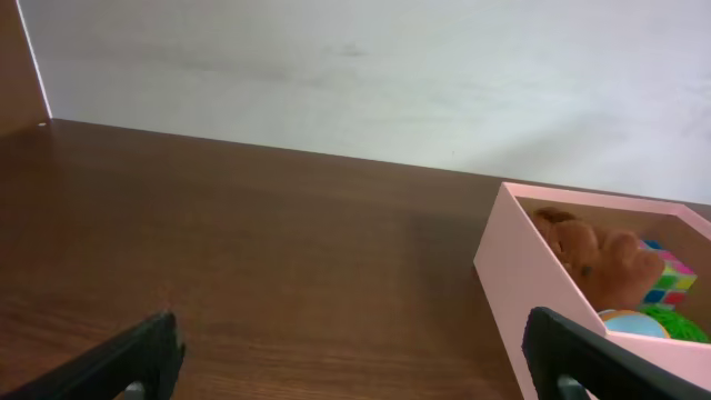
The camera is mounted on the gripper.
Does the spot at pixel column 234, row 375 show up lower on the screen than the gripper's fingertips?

yes

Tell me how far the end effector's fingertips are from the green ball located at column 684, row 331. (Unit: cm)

about 35.6 cm

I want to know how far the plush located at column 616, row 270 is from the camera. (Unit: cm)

about 30.1 cm

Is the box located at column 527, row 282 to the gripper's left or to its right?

right

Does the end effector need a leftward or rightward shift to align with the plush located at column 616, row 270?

right

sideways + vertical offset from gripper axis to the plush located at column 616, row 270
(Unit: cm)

right: 21.7 cm, down: 11.3 cm

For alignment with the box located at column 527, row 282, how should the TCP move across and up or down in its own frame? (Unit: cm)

right: 13.7 cm, down: 11.6 cm

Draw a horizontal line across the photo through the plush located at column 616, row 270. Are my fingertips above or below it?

below

